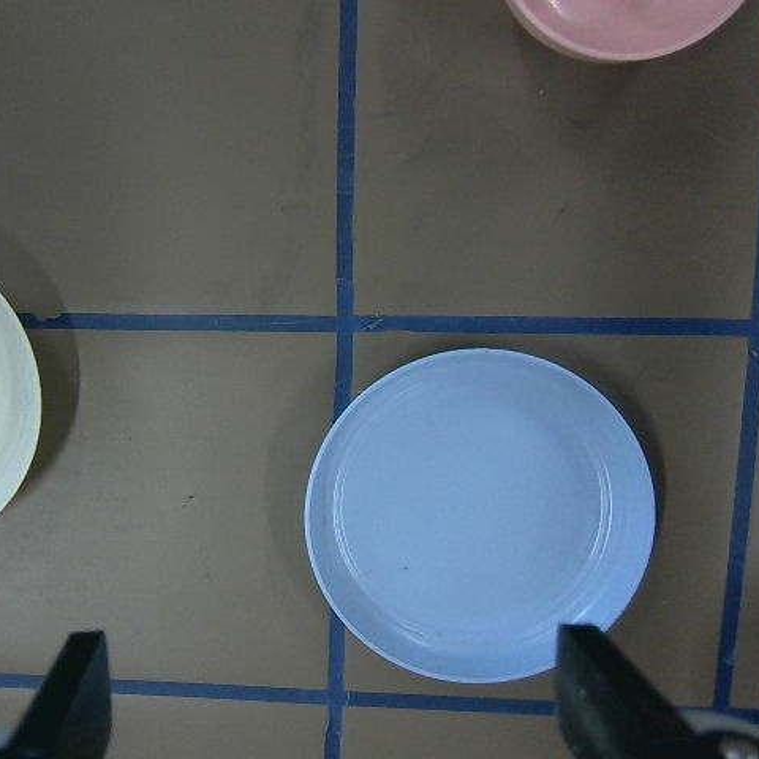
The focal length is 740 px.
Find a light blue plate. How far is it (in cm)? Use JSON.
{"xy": [479, 497], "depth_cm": 44.6}
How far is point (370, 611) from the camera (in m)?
0.455
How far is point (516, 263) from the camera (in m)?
0.432
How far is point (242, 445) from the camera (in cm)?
45.9
